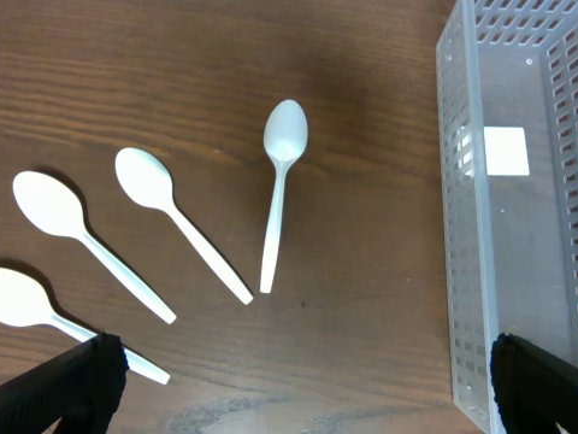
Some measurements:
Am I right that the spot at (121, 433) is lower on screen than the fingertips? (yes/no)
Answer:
Yes.
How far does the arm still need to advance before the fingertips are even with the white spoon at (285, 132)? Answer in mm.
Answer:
About 265 millimeters.
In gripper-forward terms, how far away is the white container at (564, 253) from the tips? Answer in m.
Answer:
About 0.215 meters.
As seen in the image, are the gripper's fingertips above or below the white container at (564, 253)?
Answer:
Below.
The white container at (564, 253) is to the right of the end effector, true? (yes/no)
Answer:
Yes.
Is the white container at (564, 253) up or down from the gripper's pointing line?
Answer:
Down.
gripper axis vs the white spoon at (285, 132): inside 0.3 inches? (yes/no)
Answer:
No.
